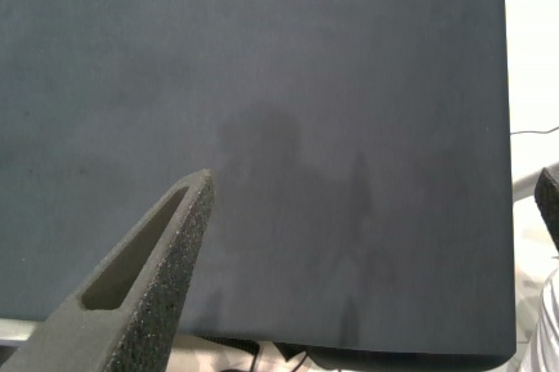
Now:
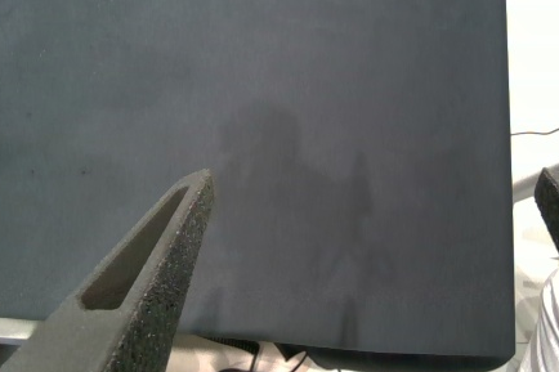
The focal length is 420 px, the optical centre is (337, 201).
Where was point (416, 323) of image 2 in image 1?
[417, 322]
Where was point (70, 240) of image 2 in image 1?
[68, 240]
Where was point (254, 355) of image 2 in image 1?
[254, 356]
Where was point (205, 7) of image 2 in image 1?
[204, 6]
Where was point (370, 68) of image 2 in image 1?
[369, 67]
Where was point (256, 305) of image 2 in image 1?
[256, 305]
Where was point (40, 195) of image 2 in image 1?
[38, 194]
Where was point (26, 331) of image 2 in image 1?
[25, 332]
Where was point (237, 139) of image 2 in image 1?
[236, 138]
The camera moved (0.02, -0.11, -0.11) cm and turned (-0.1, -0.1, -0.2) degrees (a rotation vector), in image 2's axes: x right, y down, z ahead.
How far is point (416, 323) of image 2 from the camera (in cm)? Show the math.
Same point in image 1: (417, 322)
Lens distortion: small
Without the rotation = (417, 322) rotated by (0.1, 0.1, 0.2) degrees = (417, 322)
Disparity in x = 417 - 416 = 1 px, too small to triangulate
Depth by eye ≈ 34.5 cm
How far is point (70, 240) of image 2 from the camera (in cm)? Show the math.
Same point in image 1: (68, 240)
Lens distortion: small
Without the rotation = (68, 240) rotated by (0.1, 0.1, 0.2) degrees = (69, 238)
Disparity in y = 238 - 240 = -2 px, too small to triangulate
Depth by eye ≈ 29.2 cm
